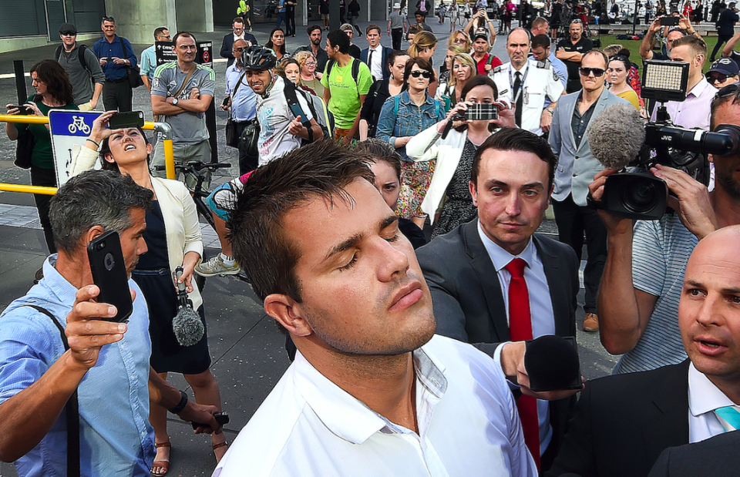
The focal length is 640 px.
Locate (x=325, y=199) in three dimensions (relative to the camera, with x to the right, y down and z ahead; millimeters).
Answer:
(-106, -94, 1527)

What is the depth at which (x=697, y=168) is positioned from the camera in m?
2.86

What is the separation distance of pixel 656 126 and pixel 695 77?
4784mm

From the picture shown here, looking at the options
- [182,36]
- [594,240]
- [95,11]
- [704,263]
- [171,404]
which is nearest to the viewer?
[704,263]

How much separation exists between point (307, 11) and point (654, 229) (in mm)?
35039

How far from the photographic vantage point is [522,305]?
241 centimetres

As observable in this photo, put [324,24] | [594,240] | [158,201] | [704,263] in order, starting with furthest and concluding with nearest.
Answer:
[324,24]
[594,240]
[158,201]
[704,263]

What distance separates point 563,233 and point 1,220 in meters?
6.86

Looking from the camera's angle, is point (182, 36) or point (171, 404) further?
point (182, 36)

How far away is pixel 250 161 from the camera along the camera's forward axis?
7.71 meters

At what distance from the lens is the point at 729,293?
73.9 inches

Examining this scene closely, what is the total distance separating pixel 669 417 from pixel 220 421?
7.00 ft

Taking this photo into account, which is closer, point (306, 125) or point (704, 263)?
point (704, 263)

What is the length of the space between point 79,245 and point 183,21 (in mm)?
27983

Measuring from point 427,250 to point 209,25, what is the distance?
1124 inches

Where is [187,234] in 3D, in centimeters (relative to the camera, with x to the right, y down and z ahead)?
(-119, -3, 418)

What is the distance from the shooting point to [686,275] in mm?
2010

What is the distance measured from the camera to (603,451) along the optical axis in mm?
1945

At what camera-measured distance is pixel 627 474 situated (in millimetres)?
1897

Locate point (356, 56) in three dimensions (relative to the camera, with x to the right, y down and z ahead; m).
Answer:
(-0.24, -3.19, 11.22)

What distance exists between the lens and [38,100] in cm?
673

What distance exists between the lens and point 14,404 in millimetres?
2066

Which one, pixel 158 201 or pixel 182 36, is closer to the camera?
pixel 158 201
